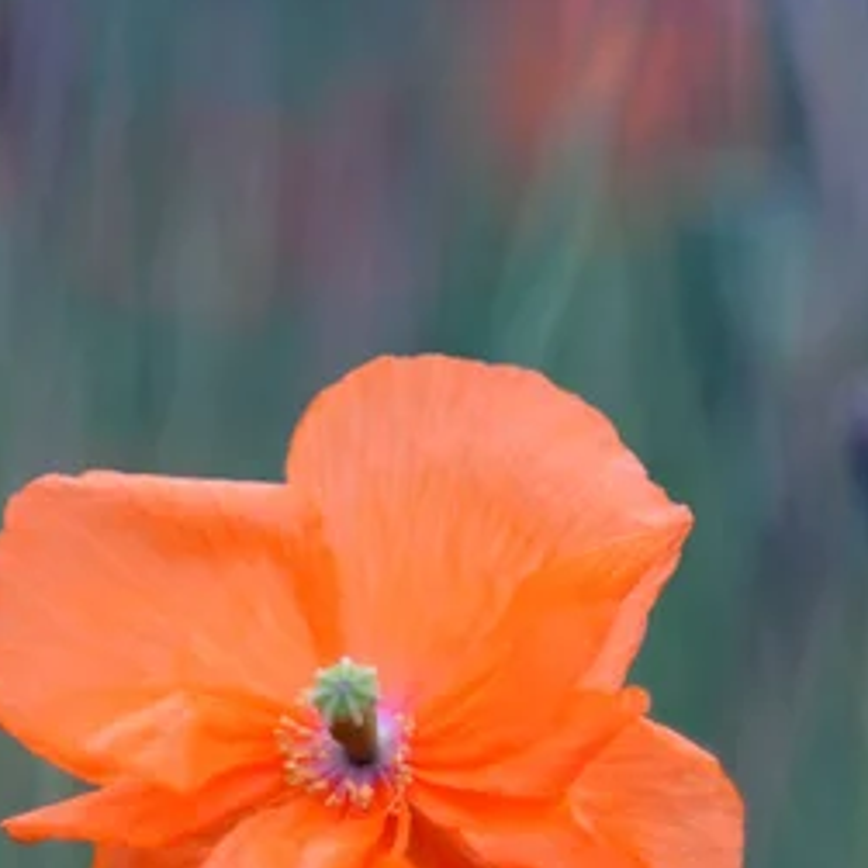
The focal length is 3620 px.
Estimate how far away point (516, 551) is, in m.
0.26
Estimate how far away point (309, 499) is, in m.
0.26
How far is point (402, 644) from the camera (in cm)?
26.4
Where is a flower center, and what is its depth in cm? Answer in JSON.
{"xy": [347, 741], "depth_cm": 25.3}
